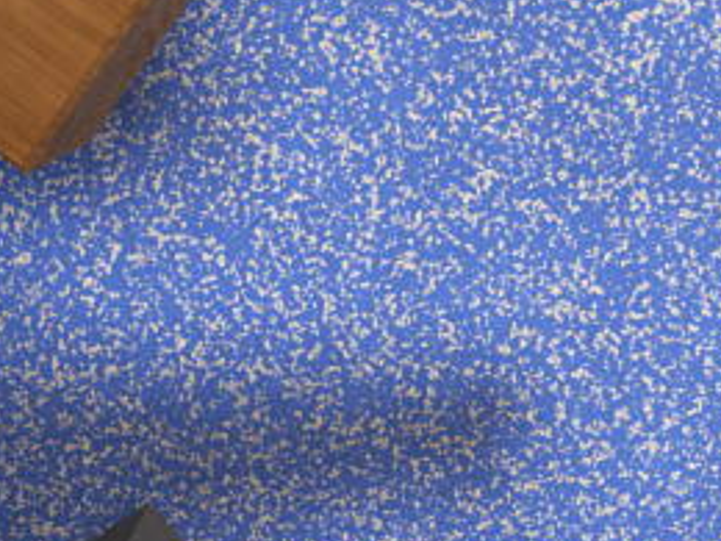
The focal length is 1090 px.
Query: What's the range from the camera to the spot at 508,420?
Result: The camera depth at the spot at 508,420 is 20.1cm.
Query: the spot at 264,173 further than 10cm from cam
Write 1 for yes and 0 for no.
Result: 1
Query: Check: the spot at 311,142 nearer than 30cm to camera? Write 1 for yes and 0 for no.
Result: 1
Query: What's the distance from my viewpoint to the spot at 489,384?
Result: The camera sees the spot at 489,384 at a depth of 19.9cm.
Query: Could you estimate how far the spot at 311,301 is from the camera?
Result: From the lens, the spot at 311,301 is about 19.7cm away.
Query: How far is the spot at 311,142 located from the spot at 489,384?
Result: The segment joining the spot at 311,142 and the spot at 489,384 has a length of 5.4cm.
Query: What's the camera's distance to the spot at 683,461?
Result: The picture puts the spot at 683,461 at a depth of 20.1cm.
